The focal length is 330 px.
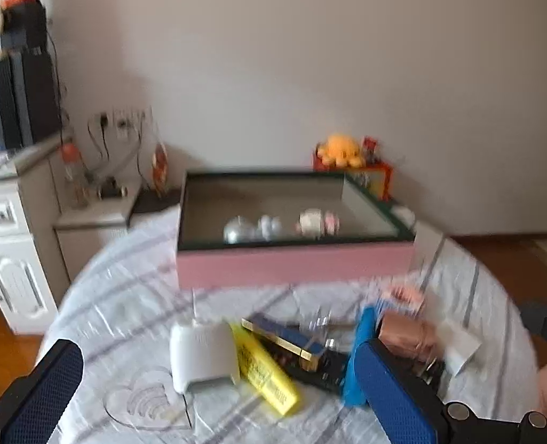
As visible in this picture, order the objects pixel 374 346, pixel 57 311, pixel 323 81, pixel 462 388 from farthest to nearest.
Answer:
pixel 323 81, pixel 57 311, pixel 462 388, pixel 374 346

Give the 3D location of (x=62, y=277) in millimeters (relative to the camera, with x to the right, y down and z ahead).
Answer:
(-810, 210, 1069)

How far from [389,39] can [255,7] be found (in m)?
0.662

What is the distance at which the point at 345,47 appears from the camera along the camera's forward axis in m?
1.349

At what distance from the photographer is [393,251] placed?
373mm

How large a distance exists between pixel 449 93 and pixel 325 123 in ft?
2.599

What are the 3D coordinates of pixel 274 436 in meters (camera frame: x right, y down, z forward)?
(0.006, 0.148, 0.194)

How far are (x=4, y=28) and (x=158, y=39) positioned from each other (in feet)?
2.104

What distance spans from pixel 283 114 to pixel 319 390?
1338mm

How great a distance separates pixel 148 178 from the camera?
4.595 feet

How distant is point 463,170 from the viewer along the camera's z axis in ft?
5.801

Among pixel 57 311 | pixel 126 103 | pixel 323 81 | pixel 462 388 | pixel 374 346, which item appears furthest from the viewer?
pixel 323 81

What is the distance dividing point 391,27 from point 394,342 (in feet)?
5.250

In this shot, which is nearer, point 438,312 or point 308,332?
point 308,332

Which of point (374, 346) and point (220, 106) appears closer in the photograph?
point (374, 346)

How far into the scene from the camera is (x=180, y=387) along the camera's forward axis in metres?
0.217

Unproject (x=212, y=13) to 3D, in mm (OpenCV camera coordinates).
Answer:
(-216, -884, 1168)

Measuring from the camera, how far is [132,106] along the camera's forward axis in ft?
4.123

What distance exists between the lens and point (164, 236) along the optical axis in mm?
433

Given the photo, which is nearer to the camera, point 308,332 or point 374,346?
point 374,346

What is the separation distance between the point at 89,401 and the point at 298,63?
1.446 meters

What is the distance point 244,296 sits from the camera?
336 mm

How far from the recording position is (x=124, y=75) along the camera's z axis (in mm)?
1189
